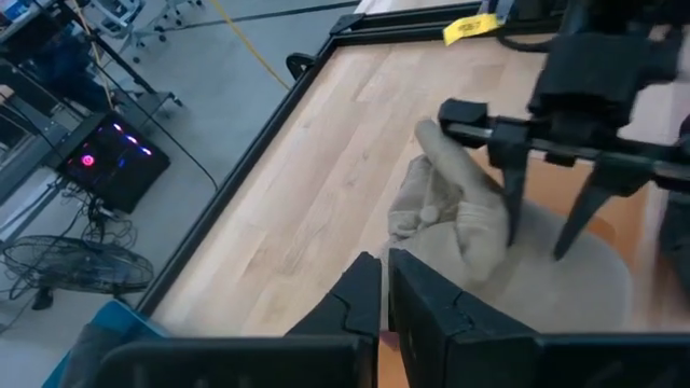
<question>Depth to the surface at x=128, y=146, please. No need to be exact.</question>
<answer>2206 millimeters</answer>
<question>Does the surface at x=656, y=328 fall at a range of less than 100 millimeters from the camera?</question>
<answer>no</answer>
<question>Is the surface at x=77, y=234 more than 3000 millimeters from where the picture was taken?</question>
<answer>no</answer>
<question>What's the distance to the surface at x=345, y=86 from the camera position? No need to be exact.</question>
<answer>628 millimeters</answer>
